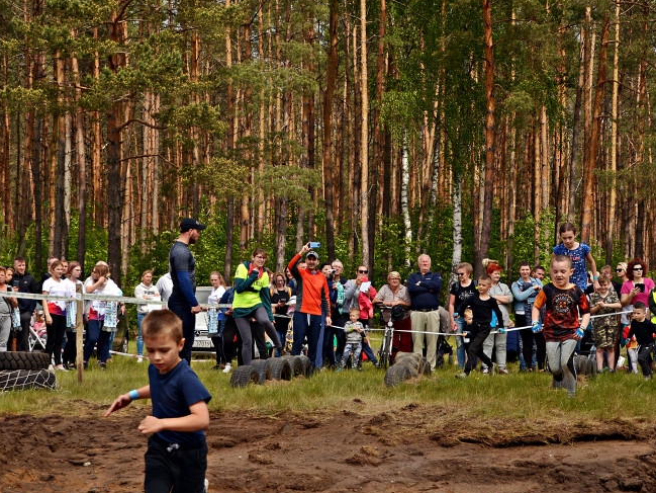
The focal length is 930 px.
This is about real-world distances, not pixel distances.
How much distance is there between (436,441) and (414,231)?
83.1 ft

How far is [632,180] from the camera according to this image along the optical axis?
31800mm

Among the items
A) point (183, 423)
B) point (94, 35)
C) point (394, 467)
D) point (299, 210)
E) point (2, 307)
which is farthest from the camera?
point (299, 210)

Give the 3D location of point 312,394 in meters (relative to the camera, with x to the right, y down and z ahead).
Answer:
(-0.20, 1.94, 12.27)

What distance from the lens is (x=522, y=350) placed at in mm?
15779

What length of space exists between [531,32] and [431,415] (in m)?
17.7

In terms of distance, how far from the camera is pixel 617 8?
97.9 ft

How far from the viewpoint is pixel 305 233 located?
133 feet

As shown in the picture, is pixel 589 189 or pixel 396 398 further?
pixel 589 189

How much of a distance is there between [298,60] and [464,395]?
2287 centimetres

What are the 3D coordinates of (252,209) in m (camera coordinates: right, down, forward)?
(-3.16, -1.55, 39.18)

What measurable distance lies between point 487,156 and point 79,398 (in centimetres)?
1737

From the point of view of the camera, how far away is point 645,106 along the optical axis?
40326 mm

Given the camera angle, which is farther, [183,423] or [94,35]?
[94,35]

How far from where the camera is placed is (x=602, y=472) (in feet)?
28.3

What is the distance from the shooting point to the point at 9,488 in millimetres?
8539

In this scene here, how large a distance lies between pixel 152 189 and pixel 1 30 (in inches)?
357

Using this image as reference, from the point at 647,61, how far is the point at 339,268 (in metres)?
26.2

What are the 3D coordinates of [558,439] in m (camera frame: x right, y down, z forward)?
(2.45, 2.05, 9.83)

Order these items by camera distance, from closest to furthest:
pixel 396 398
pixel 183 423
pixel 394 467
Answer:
1. pixel 183 423
2. pixel 394 467
3. pixel 396 398

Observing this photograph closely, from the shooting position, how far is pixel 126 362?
17266 millimetres

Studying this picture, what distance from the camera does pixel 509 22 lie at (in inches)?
1067

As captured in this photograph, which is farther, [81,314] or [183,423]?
[81,314]
